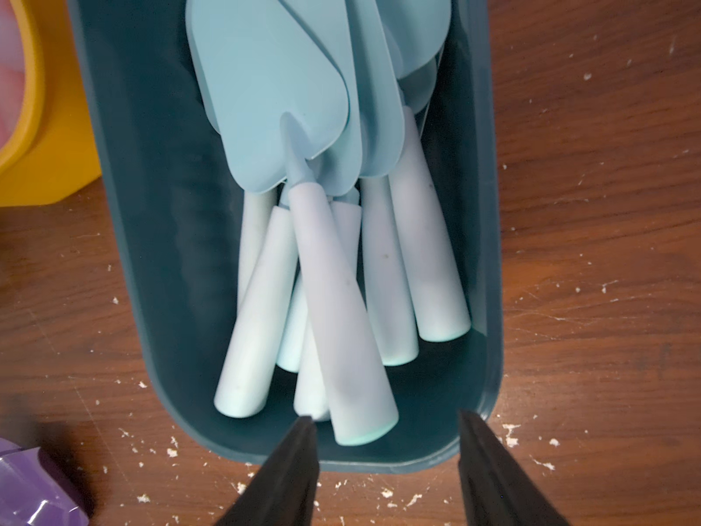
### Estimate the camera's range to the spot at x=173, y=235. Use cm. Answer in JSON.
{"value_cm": 16}

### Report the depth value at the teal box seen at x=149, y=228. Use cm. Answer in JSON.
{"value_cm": 15}

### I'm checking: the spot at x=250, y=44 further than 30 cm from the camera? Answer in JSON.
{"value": false}

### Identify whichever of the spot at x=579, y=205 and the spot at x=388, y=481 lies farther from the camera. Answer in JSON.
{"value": "spot at x=388, y=481"}

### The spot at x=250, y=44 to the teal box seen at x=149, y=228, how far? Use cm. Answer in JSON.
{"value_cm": 10}

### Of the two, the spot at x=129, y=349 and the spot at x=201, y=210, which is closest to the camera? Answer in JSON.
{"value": "spot at x=201, y=210"}

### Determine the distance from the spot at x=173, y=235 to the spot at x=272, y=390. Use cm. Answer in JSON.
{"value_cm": 10}

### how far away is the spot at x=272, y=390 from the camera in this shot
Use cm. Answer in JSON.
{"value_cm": 18}

